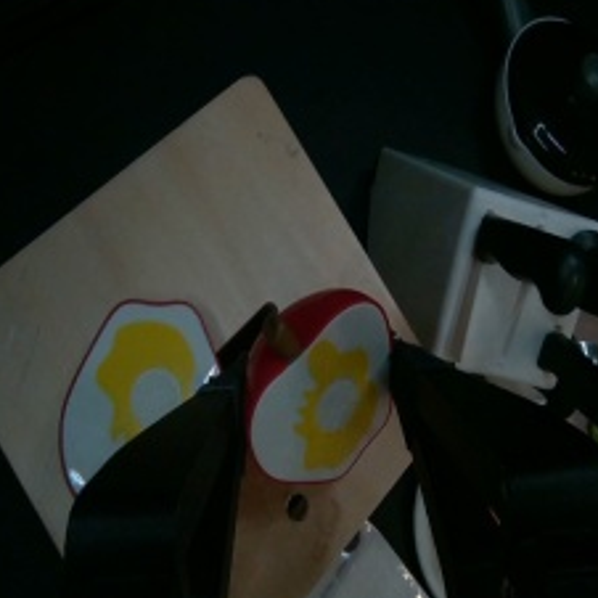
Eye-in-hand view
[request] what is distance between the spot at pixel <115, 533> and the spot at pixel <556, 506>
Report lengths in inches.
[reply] About 3.0 in
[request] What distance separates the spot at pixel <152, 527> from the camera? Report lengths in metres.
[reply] About 0.071 m
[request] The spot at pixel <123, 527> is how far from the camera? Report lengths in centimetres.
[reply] About 7.1 cm
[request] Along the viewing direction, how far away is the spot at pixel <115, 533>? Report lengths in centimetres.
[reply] About 7.0 cm
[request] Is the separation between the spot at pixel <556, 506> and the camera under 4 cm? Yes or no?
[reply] No
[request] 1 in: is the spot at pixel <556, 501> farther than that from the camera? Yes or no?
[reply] Yes
